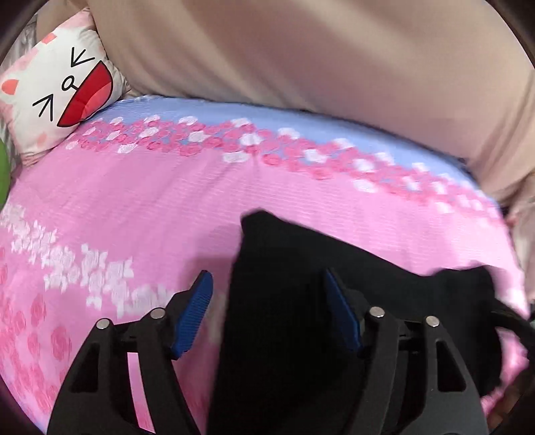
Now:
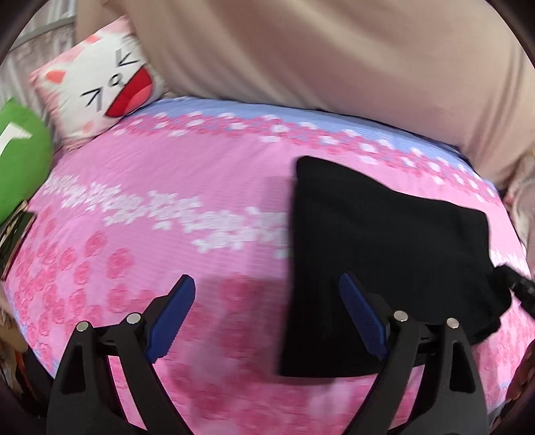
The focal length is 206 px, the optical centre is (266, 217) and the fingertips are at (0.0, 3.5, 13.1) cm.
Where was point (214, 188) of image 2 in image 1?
[149, 246]
